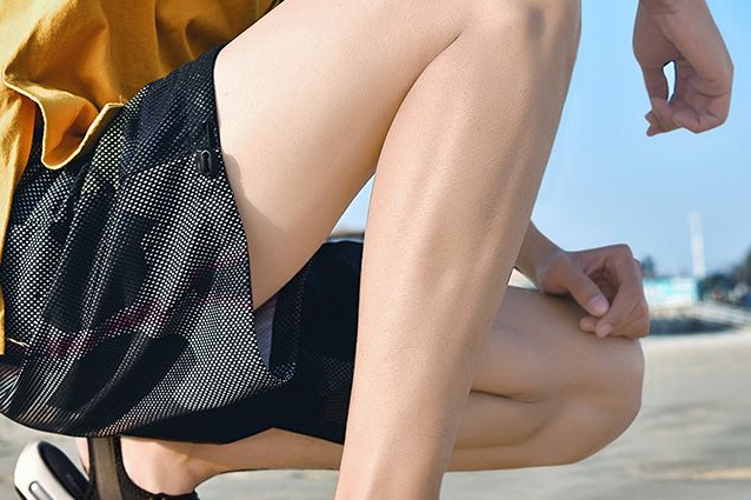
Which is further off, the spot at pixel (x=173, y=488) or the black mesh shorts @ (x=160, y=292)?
The spot at pixel (x=173, y=488)
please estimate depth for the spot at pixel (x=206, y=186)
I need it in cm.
113.2 cm
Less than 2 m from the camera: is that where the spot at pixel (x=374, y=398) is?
Yes
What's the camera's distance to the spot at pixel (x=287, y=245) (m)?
1.162 m
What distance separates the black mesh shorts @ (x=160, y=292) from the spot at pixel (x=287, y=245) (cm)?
9.7 cm
